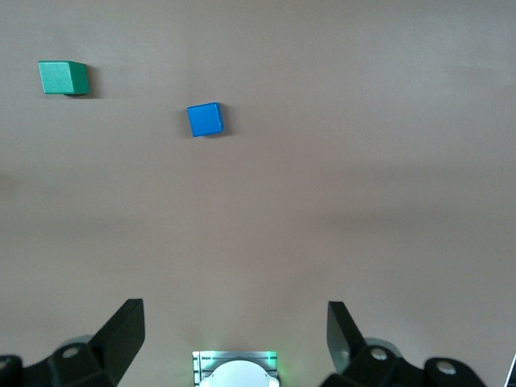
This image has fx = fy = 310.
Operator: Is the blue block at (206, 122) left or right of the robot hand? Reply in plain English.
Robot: The lateral correction needed for the blue block at (206, 122) is to the left.
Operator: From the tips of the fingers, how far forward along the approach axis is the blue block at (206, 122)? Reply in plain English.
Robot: To be level with the blue block at (206, 122), the gripper must still advance 37.5 cm.
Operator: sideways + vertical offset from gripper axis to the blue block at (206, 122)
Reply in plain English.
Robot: To center the blue block at (206, 122) on the tool axis, the gripper moves 7.4 cm to the left and 13.7 cm up.
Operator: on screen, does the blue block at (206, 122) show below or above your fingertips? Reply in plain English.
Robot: The blue block at (206, 122) appears above the fingertips in the shot.
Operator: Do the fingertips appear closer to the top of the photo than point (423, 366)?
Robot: Yes.
